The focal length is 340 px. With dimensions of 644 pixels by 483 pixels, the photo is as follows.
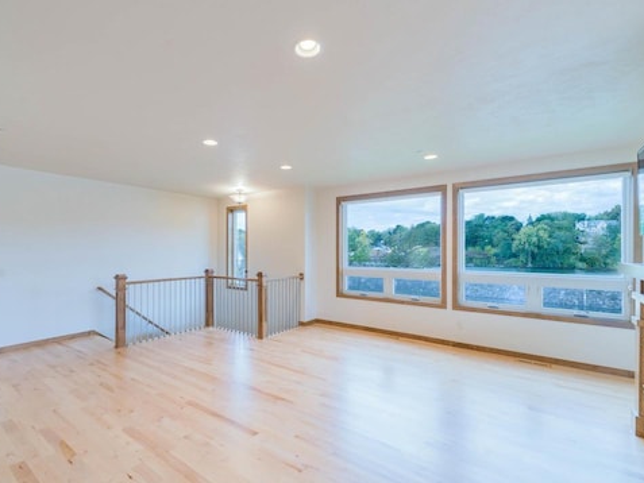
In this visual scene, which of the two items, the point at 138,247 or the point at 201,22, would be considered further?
the point at 138,247

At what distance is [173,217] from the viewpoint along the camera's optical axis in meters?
7.07

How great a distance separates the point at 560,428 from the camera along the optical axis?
315 centimetres

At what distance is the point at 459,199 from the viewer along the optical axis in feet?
18.3

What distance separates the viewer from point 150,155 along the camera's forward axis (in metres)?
4.23

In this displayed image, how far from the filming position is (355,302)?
6490 millimetres

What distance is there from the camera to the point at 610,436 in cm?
306

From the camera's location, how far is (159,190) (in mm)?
6741

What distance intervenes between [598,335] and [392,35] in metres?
4.59

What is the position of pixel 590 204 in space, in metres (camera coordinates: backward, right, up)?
(-4.79, 3.35, 0.47)

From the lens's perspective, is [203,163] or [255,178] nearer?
[203,163]

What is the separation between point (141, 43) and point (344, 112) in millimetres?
1720

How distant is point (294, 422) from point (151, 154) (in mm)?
3547

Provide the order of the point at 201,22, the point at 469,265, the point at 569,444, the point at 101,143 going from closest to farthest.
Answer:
the point at 201,22
the point at 569,444
the point at 101,143
the point at 469,265

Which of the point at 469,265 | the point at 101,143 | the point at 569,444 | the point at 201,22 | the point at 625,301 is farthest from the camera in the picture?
the point at 469,265

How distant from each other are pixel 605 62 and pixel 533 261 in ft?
10.3

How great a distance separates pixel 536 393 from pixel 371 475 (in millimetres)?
2438

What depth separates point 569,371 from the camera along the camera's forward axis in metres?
4.59

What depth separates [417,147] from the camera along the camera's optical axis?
4248 millimetres

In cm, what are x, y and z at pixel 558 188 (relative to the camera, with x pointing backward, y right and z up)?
(-499, 309, 71)

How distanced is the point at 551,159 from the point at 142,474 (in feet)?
18.7

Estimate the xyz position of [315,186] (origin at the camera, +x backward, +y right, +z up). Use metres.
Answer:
(-6.76, -0.18, 1.07)

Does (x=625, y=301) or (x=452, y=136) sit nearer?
(x=452, y=136)
